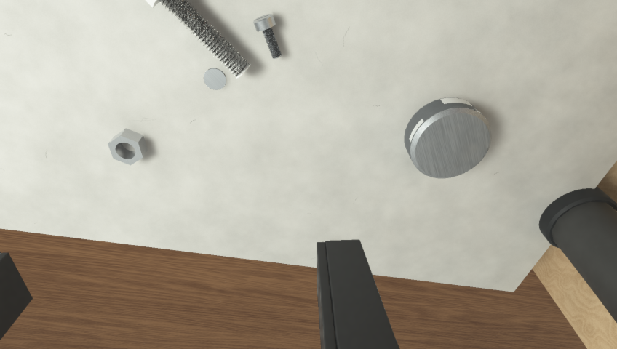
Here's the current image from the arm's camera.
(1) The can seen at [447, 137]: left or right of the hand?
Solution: right
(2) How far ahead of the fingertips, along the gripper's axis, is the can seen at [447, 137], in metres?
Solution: 0.287 m
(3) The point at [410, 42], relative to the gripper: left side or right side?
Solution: right
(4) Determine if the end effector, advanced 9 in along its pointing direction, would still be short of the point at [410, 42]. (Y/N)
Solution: Y
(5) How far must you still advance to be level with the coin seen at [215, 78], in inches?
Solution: 12.4 in
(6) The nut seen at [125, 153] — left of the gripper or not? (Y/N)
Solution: Y
